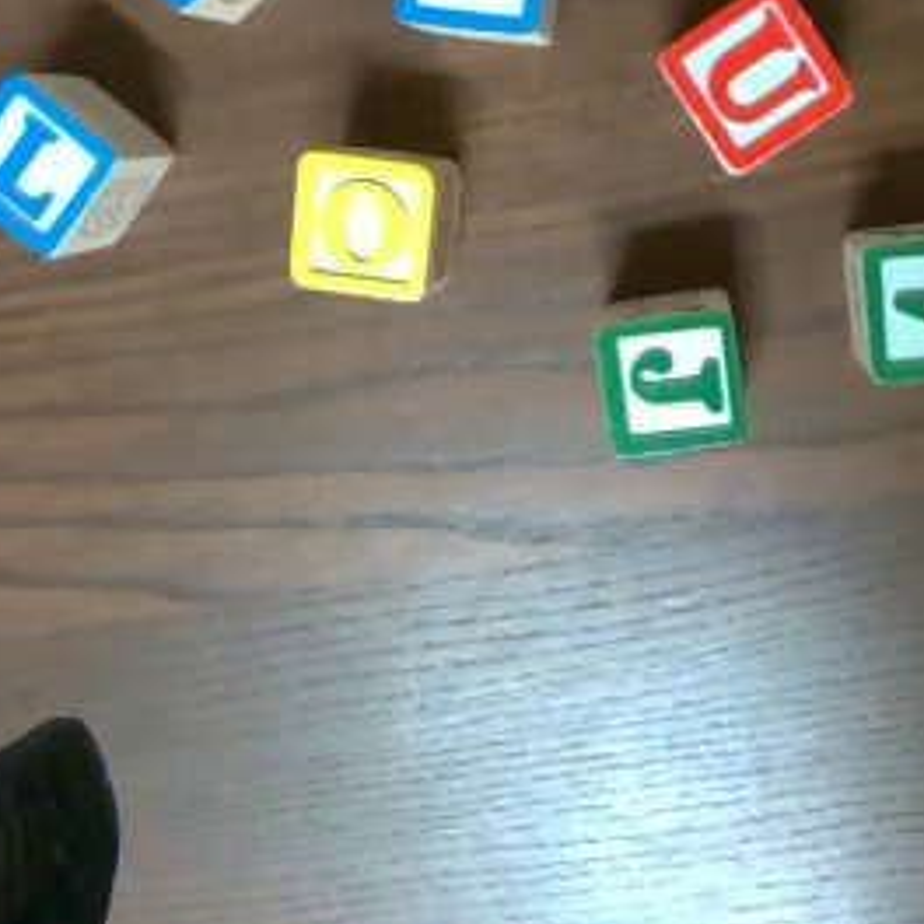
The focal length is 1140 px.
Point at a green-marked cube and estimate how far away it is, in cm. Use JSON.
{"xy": [666, 344], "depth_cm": 24.7}
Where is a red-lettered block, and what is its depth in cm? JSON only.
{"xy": [750, 71], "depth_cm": 23.4}
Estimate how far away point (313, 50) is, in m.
0.269
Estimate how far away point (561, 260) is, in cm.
27.5
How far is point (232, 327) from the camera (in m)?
0.285
